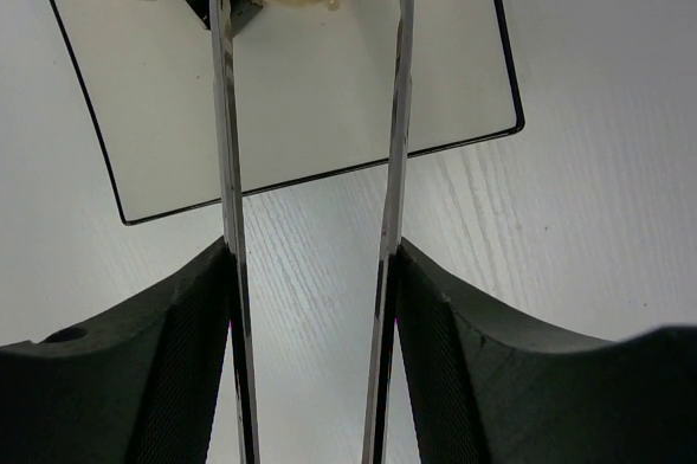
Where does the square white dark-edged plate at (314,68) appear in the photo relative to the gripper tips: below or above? above
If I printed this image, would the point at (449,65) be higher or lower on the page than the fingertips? higher
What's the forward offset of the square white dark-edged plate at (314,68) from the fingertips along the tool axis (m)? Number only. 0.114
